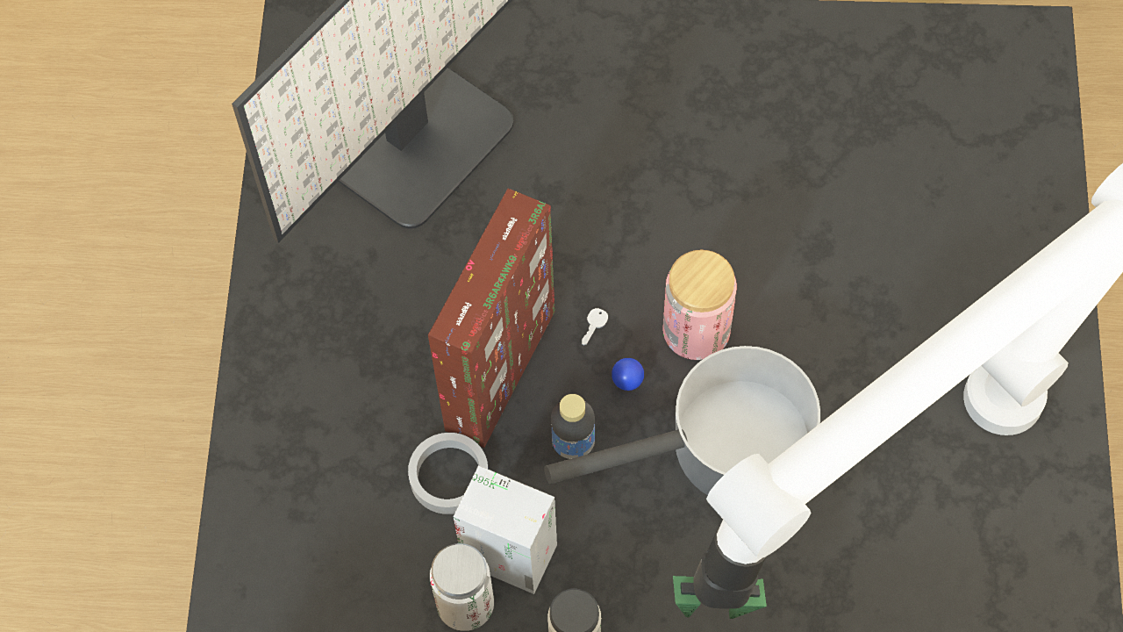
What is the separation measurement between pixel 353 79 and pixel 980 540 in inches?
36.29

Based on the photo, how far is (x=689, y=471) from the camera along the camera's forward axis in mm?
2403

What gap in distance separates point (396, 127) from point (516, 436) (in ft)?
1.420

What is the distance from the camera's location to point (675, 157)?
2619mm

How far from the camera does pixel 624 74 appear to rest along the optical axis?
2675 millimetres

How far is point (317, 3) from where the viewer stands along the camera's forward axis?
8.963 ft

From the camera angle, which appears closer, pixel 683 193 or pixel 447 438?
pixel 447 438

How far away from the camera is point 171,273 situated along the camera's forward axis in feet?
10.988

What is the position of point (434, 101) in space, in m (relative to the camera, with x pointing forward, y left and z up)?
(2.650, 0.167, 0.283)

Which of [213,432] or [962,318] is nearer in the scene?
[962,318]

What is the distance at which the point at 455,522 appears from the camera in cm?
225.1

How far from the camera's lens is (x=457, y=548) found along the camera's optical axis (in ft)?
7.397

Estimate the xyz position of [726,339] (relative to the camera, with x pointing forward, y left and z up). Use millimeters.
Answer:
(2475, -203, -29)

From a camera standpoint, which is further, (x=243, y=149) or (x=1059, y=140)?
(x=243, y=149)

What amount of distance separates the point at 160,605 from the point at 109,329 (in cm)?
48.8

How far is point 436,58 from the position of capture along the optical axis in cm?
251.5

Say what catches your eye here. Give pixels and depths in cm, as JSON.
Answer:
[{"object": "ball", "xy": [627, 374], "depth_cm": 244.4}, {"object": "box", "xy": [494, 317], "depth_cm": 223.0}]

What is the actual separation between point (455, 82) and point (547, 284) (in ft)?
1.258
